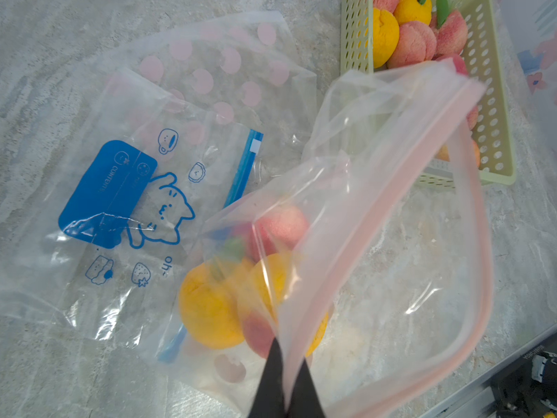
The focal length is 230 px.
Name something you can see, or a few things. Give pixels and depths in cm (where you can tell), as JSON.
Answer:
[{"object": "zipper", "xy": [478, 217]}, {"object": "pink-zippered bag", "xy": [392, 234], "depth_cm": 31.4}]

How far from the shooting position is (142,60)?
0.853 feet

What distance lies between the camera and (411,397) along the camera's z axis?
0.269m

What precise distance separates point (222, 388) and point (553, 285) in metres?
0.561

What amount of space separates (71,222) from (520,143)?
694 millimetres

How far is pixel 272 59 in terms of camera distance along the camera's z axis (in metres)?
0.306

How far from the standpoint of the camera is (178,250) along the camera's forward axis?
237 millimetres

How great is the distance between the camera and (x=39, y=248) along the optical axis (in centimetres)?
21.0

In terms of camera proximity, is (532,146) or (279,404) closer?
(279,404)

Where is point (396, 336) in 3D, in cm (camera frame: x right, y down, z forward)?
(14.9, 15.1, 28.9)

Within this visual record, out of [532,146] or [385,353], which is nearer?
[385,353]

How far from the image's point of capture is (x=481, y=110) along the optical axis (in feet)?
1.074

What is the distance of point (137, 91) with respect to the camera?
252 mm

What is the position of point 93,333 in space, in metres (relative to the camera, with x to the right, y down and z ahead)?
(-0.162, 0.102, 0.209)

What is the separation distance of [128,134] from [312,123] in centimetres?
20.9

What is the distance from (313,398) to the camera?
0.206 ft

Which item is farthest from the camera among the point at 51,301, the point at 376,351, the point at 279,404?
the point at 376,351

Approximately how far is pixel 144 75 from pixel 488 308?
52.9cm
